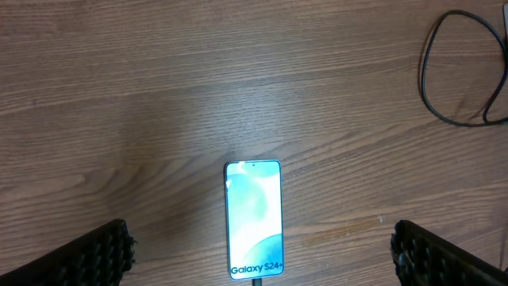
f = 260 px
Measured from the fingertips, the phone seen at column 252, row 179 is 24.7 centimetres away.
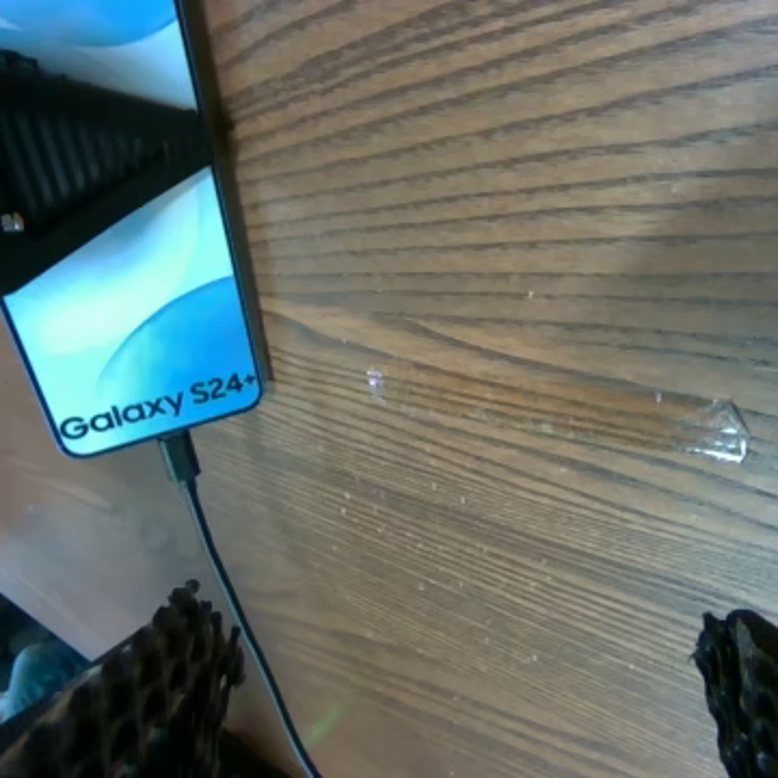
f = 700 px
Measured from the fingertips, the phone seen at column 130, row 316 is 20.6 centimetres away.
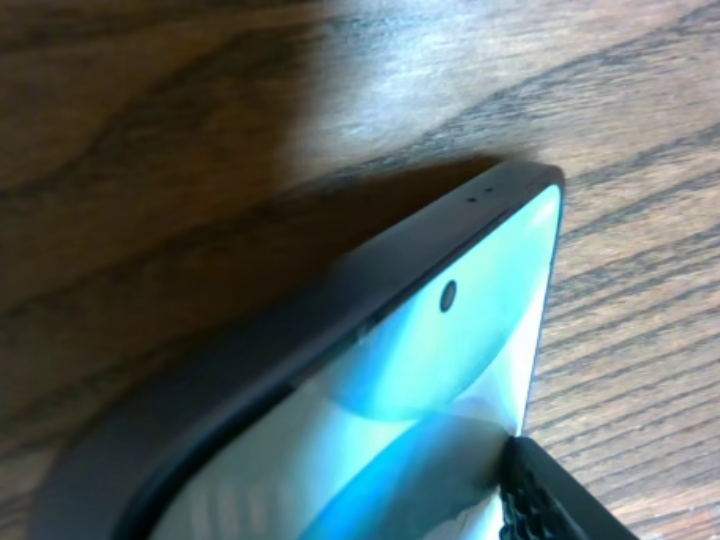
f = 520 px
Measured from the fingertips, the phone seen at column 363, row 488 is 2.6 centimetres away.
